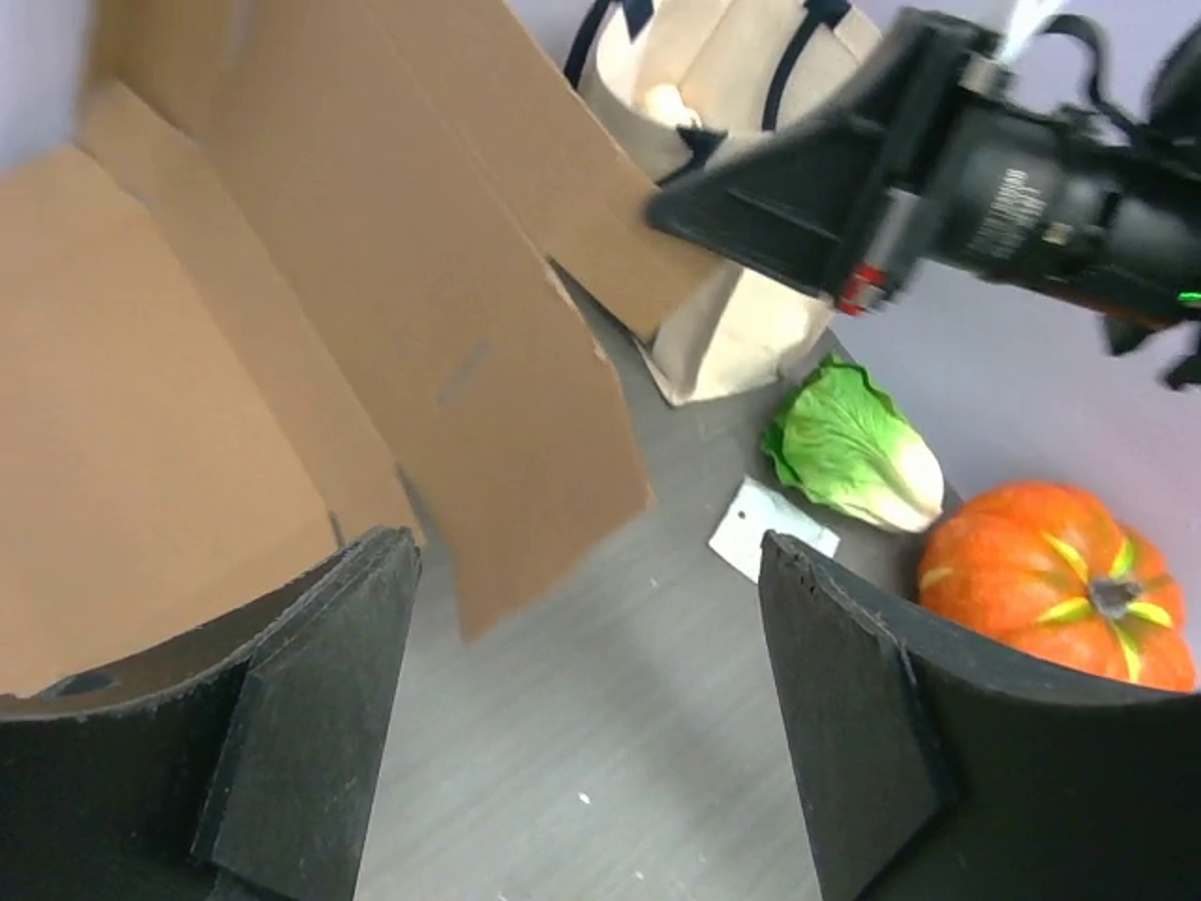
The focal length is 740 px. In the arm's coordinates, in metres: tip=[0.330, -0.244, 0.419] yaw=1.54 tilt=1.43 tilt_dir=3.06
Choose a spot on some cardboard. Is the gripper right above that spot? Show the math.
Cardboard: at (286, 299)
Spot straight below the gripper: (391, 785)
Offset right in the picture ≈ -0.113 m
Offset up in the picture ≈ 0.260 m
Picture right, in the arm's axes = (cos(yaw), sin(yaw)) = (cos(1.54), sin(1.54)) = (0.031, 1.000)
Picture up, in the arm's axes = (-sin(yaw), cos(yaw)) = (-1.000, 0.031)
Move = offset right × picture right + offset up × picture up = -0.113 × (0.031, 1.000) + 0.260 × (-1.000, 0.031) = (-0.264, -0.105) m
Goal = tip + move = (0.330, -0.244) + (-0.264, -0.105) = (0.066, -0.349) m
Distance to move = √((-0.264)² + (-0.105)²) = 0.284 m
Lined up (within 0.02 m)? 0.284 ≥ 0.02, so no
